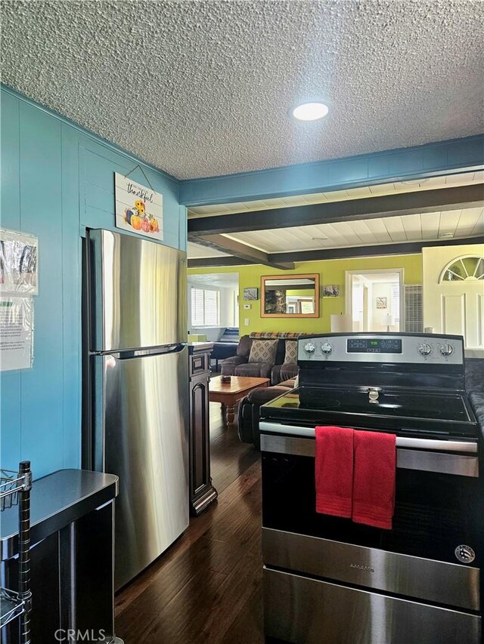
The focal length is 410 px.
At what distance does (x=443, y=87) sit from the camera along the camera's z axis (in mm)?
1552

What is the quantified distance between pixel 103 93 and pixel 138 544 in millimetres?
2083

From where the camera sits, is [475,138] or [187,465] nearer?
[475,138]

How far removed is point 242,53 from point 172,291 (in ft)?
4.34

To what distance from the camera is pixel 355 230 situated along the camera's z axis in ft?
16.0

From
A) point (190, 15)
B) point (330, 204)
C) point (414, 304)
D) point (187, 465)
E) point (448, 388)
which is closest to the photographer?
point (190, 15)

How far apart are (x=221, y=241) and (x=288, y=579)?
3987 millimetres

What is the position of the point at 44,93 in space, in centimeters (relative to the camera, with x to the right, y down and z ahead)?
(-77, -89, 158)

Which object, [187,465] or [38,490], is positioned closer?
[38,490]

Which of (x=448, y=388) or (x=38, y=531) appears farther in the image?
(x=448, y=388)

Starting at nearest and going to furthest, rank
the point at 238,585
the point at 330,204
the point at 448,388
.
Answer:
the point at 448,388, the point at 238,585, the point at 330,204

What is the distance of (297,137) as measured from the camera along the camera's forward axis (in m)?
2.00

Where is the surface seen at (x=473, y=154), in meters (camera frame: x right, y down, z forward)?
(1.16, -0.85, 2.04)

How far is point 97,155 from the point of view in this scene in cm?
202

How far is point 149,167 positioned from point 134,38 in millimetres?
1169

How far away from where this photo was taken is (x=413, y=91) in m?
1.58

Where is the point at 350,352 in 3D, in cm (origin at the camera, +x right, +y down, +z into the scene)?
(49, 14, 183)

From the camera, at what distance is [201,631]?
5.64 ft

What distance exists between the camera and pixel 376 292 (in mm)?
11961

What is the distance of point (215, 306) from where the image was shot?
1240cm

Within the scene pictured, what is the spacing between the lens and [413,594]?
1.41 meters

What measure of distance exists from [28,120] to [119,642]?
2.12 m

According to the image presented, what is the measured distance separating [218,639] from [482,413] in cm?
139
